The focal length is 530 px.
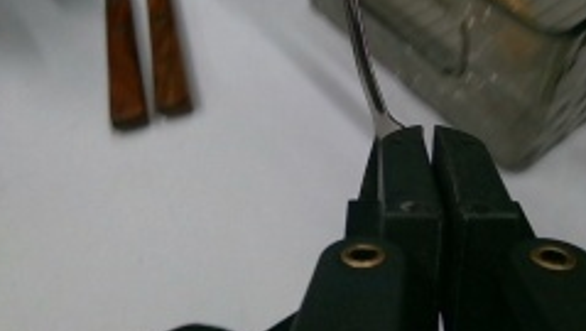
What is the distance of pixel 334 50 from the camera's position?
0.866 feet

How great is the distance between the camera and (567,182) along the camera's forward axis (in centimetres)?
20.3

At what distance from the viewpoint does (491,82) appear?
7.27 inches

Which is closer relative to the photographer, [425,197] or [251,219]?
[425,197]

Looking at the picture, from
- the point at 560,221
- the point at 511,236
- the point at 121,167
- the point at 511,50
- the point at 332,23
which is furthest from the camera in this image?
the point at 332,23

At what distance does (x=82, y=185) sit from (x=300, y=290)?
106mm

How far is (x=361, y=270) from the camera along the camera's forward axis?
0.066 metres

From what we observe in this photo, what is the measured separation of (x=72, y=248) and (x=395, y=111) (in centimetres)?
14.2

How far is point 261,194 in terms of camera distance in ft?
0.730

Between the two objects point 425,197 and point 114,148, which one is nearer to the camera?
point 425,197

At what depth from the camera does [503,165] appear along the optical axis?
209mm

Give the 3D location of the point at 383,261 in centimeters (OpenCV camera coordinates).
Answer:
(1.2, 1.2, 6.7)

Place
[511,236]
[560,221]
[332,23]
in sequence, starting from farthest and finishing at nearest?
[332,23] > [560,221] > [511,236]

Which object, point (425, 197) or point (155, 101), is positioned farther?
point (155, 101)

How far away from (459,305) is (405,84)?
0.178 m

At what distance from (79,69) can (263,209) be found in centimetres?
13.1

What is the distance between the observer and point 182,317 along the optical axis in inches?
7.79

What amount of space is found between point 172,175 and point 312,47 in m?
0.093

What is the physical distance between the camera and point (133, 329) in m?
0.199

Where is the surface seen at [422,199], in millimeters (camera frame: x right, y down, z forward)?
(19, 5, 77)

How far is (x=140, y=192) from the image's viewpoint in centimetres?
23.2

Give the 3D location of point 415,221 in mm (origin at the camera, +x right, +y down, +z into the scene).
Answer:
(17, 8, 73)

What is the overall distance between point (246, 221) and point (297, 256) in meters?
0.026
